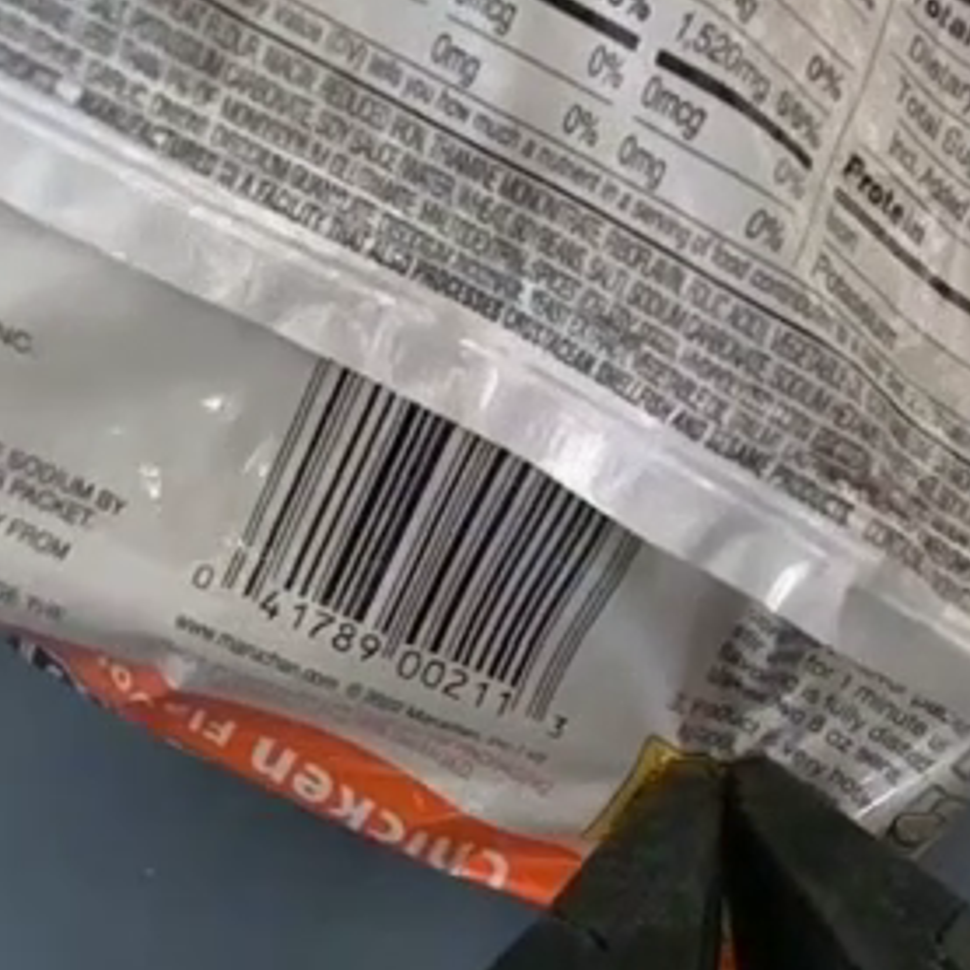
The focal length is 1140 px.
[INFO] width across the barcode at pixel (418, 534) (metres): 0.019
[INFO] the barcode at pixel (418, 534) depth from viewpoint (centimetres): 9.3
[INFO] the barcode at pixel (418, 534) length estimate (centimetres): 2.9
